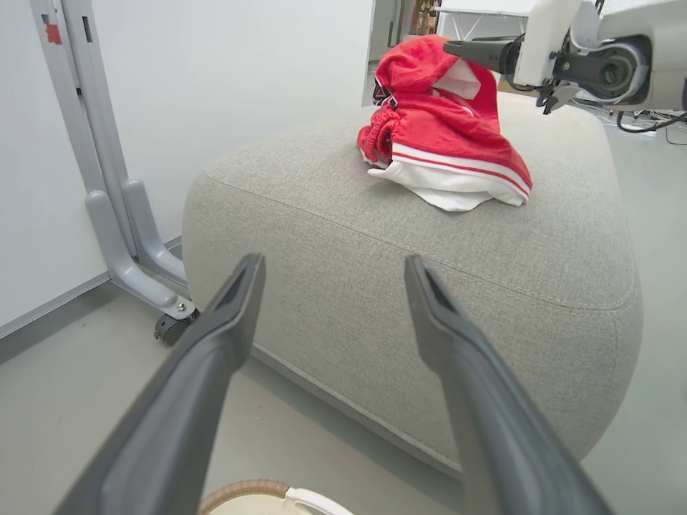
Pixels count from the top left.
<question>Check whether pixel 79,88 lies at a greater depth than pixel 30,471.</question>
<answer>yes</answer>
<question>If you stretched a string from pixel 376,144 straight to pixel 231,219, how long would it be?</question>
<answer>approx. 0.195 m</answer>
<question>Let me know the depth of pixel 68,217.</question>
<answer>approx. 0.550 m</answer>
